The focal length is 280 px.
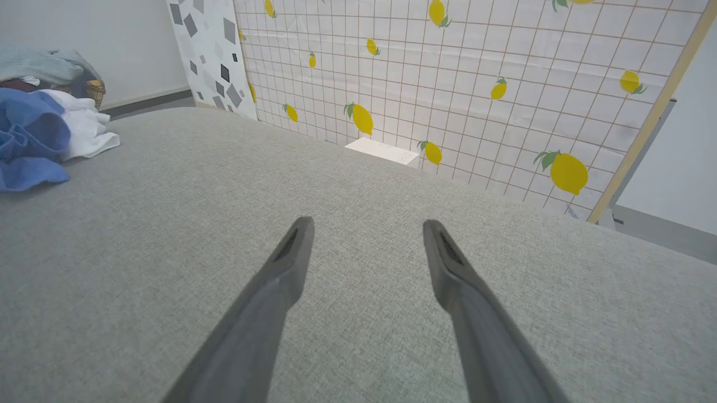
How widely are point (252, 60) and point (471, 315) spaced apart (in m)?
1.237

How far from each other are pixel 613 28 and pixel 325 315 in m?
0.698

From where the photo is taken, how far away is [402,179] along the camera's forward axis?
0.285 metres

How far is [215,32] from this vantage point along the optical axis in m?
1.100

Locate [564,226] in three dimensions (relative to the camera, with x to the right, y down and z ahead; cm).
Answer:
(17.9, 2.2, 23.5)

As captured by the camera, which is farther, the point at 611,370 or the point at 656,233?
the point at 656,233

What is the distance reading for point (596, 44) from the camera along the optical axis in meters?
0.502

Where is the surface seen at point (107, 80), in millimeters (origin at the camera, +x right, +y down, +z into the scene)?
(-1359, -658, 1426)

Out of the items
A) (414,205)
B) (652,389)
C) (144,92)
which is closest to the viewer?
(652,389)

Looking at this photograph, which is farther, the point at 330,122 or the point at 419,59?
the point at 330,122

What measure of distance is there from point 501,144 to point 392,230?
605 millimetres

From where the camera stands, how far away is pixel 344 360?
131 mm

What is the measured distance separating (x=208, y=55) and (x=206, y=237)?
1333 millimetres

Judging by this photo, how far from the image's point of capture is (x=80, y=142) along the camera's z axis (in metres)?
0.297

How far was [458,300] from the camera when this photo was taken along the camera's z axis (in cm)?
7.5

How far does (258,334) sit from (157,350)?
10.9cm

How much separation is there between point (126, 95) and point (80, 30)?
36.0cm

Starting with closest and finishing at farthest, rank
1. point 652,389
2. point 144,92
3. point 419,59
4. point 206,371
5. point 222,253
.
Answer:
point 206,371, point 652,389, point 222,253, point 419,59, point 144,92

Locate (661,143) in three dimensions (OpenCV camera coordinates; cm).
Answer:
(72.6, -14.1, 62.4)

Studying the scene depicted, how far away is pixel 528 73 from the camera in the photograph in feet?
1.928

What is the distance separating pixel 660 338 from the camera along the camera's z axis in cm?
14.5

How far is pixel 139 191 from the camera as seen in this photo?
25.0 centimetres

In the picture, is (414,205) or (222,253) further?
(414,205)
